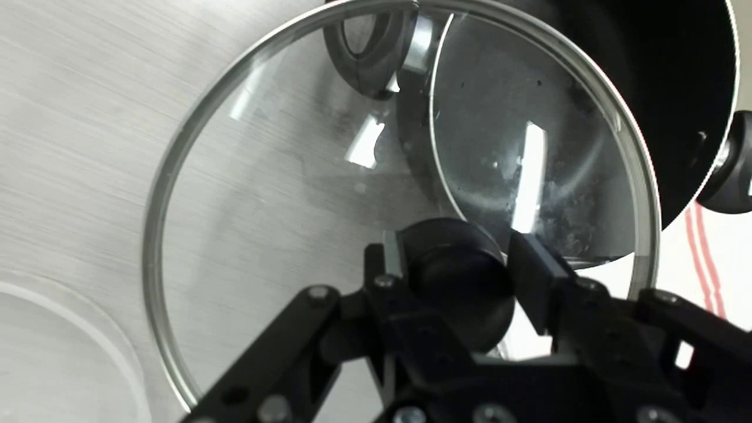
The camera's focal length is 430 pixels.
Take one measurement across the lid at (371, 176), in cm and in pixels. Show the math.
Physical size ≈ 22.8 cm
Edges: (144, 234), (628, 111)
Size in pixels = sqrt((628 - 144)^2 + (234 - 111)^2) = 499 px
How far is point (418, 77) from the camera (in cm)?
21.1
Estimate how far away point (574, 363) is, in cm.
9.7
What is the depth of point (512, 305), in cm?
15.7
